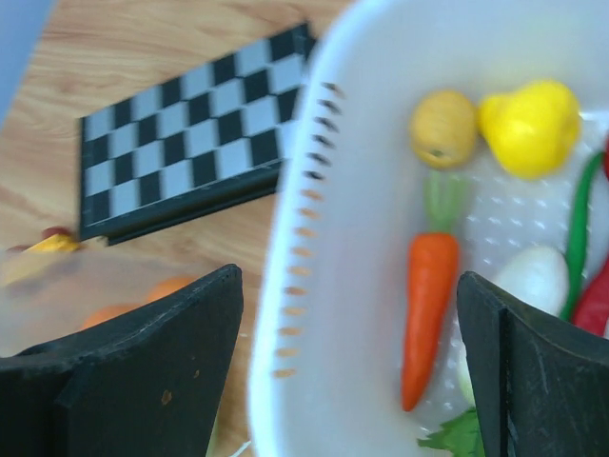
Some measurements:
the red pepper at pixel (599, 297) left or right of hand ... right
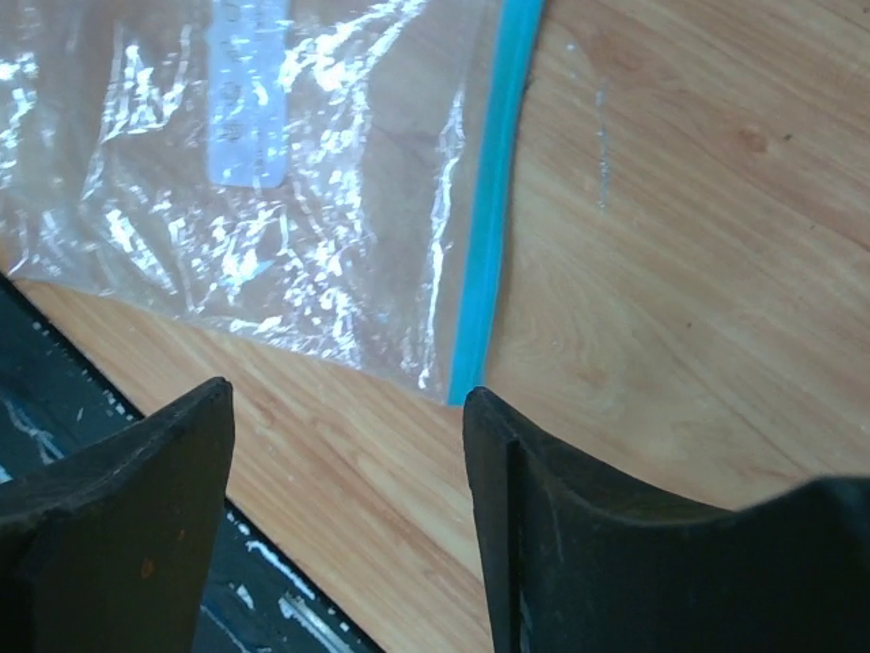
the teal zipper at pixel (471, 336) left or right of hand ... right
